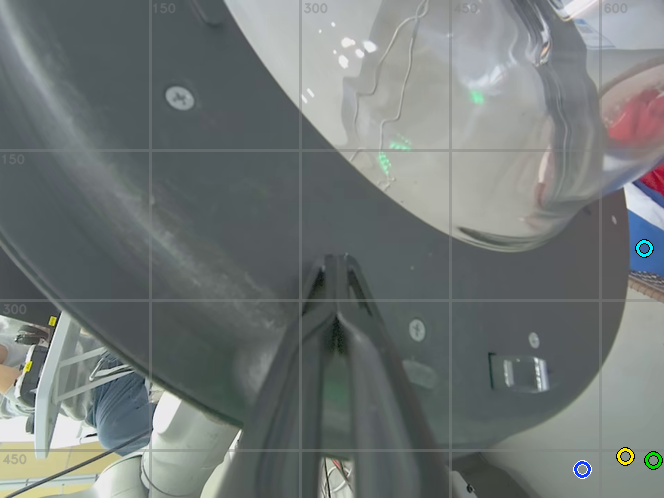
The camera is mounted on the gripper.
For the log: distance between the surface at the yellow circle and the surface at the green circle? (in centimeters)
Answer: Around 3.2cm.
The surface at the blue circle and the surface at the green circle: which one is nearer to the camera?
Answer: The surface at the green circle.
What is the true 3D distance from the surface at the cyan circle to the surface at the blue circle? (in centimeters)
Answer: Around 34.8cm.
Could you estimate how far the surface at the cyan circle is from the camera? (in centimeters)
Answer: Around 38.9cm.
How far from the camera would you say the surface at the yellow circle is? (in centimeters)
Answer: Around 45.4cm.
